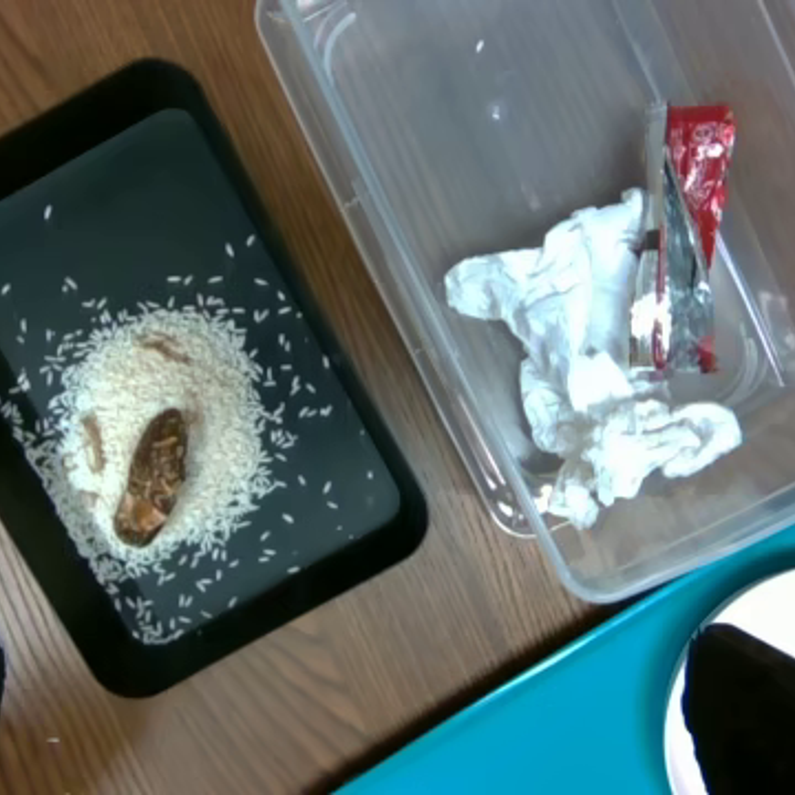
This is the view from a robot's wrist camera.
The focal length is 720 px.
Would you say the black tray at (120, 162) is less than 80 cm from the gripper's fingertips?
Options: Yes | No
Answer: Yes
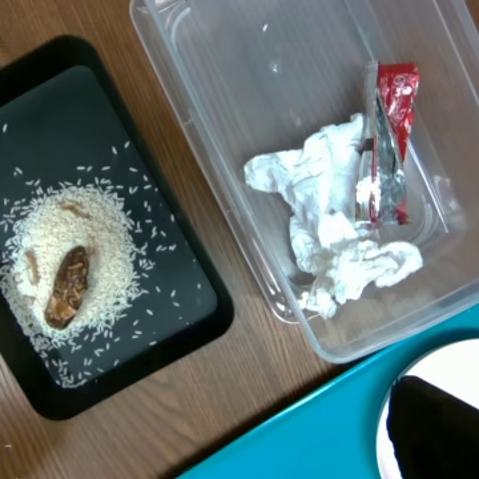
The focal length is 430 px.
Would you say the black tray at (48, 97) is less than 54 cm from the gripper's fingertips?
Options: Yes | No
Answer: Yes
